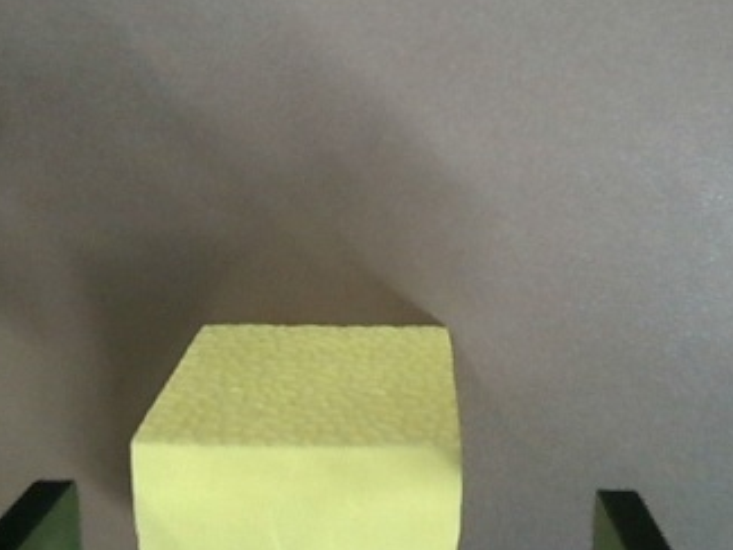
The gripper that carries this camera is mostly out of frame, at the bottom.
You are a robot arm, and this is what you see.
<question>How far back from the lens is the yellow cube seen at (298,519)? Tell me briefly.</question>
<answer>Roughly 14.7 cm.</answer>
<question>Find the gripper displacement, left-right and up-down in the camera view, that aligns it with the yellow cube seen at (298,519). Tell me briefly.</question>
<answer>That's 0.5 cm left and 1.1 cm up.</answer>
